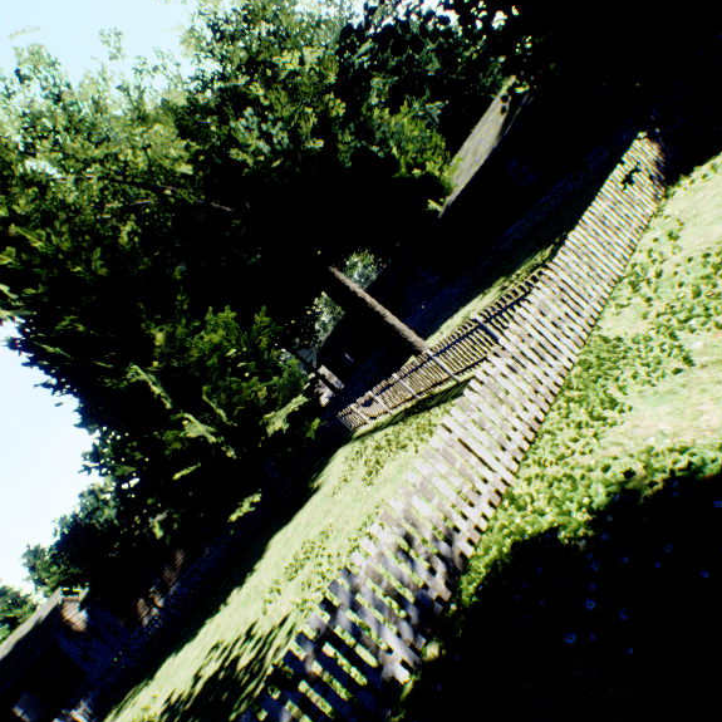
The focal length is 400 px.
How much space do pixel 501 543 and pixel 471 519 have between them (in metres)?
0.51

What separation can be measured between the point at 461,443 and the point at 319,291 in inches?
1084

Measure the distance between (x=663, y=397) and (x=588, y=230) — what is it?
4.75 meters

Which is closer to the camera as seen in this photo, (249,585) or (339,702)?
(339,702)

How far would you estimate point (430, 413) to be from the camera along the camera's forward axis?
11710 mm

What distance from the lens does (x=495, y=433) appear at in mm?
5861

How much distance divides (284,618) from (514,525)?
6637 millimetres

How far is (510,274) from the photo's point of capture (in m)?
18.3

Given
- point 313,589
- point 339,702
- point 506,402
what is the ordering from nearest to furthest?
point 339,702, point 506,402, point 313,589

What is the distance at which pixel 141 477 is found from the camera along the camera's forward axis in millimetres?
16435

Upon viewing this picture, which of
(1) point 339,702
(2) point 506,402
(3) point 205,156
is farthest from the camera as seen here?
(3) point 205,156

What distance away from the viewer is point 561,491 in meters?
4.71

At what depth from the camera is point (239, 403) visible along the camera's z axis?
51.8 feet

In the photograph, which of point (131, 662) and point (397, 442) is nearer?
point (397, 442)

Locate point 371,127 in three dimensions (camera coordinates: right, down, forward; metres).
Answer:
(0.58, -14.10, 23.77)

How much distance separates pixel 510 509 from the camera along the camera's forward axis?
17.4ft

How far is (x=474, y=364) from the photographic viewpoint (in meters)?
11.0

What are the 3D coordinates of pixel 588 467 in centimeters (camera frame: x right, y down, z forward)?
(256, 120, 466)

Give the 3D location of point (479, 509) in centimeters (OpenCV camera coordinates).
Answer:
(156, 196, 544)

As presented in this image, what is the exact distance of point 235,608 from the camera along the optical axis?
13608 mm

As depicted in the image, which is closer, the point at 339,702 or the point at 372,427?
the point at 339,702

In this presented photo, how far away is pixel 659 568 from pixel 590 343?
4484 mm

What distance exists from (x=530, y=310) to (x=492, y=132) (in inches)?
697
